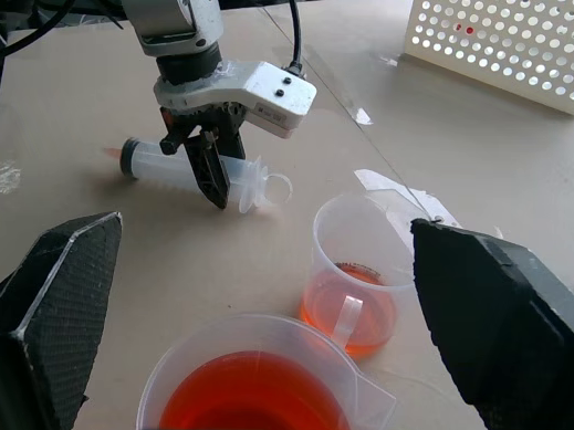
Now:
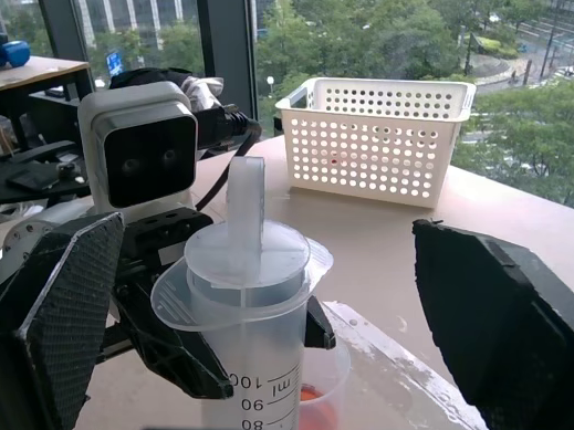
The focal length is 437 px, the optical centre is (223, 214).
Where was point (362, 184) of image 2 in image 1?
[494, 66]
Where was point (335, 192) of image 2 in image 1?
[454, 71]
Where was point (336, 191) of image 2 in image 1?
[456, 69]
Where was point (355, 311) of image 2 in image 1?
[445, 208]
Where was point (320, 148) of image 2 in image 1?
[458, 8]
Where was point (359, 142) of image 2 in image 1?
[516, 8]
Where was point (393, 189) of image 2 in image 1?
[533, 81]
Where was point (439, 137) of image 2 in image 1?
out of view
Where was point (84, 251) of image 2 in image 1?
on the gripper
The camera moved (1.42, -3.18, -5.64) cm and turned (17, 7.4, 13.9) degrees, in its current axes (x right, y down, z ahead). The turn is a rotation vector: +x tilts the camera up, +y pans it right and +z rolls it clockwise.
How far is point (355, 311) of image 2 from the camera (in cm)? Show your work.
In image 1: (445, 208)
Lens distortion: small
Corrected for the turn = (445, 208) rotated by (-17, -7.4, -13.9) degrees = (390, 291)
Shift in x = 390 − 355 = 35 px
Pixels from centre = 390 − 223 = 167 px
Depth = (focal length × move right − pixels from centre × move ahead) / shift = (437 × 1.42 − 167 × (-5.64)) / 35 = (620.54 − (-941.88)) / 35 = 1562.42 / 35 = 44.6 cm
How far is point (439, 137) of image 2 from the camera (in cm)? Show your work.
In image 1: out of view, so can't triangulate
Depth ≈ 54.8 cm
